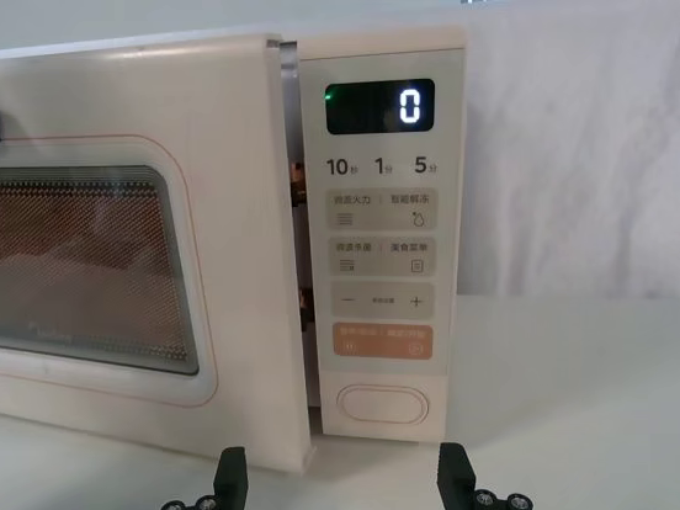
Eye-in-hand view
Q1. 1 centimetre: is the lit display at (378, 110) wider than that? (Y/N)
A1. Y

